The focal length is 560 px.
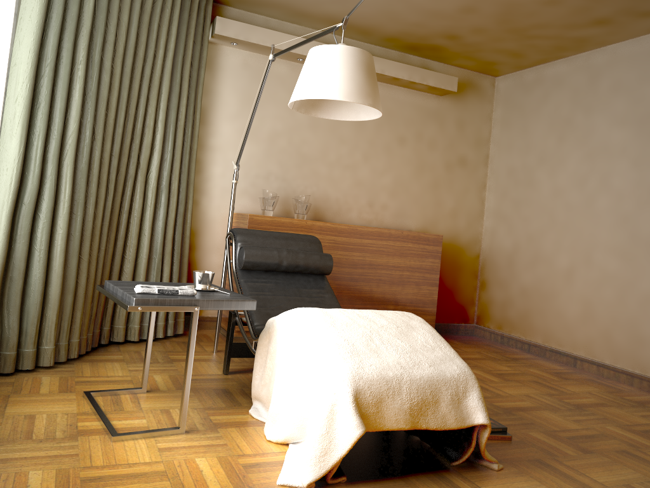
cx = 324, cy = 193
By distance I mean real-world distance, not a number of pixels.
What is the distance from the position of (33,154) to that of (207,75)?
1788mm

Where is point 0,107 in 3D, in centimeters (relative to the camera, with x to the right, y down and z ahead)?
(-140, -37, 242)

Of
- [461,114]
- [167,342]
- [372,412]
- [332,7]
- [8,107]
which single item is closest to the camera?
[372,412]

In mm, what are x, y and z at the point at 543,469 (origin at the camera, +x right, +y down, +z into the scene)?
(856, 1084, 2201)

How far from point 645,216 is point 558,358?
130 centimetres

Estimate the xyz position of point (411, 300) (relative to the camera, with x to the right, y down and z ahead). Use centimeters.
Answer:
(69, 85, 448)

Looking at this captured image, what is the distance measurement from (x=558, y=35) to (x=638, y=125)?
0.88 m

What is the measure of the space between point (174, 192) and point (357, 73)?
1.81 m

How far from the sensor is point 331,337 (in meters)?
2.11

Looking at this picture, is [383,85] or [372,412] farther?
[383,85]

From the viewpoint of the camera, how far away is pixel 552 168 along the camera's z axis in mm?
4680

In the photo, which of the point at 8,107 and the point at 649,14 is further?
the point at 649,14

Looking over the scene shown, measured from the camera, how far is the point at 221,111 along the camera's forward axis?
14.1 feet

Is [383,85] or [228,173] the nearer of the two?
[228,173]

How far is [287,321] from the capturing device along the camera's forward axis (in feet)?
7.66

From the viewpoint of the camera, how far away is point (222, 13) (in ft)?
14.2

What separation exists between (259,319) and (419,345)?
3.15 ft

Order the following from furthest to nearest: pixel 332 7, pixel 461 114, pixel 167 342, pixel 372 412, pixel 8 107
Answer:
pixel 461 114 > pixel 332 7 > pixel 167 342 > pixel 8 107 > pixel 372 412

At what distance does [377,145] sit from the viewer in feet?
16.0

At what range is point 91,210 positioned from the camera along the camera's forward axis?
307 centimetres

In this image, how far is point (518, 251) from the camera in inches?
194

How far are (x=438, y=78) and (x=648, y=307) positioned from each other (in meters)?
2.40

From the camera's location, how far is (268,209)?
13.5 feet
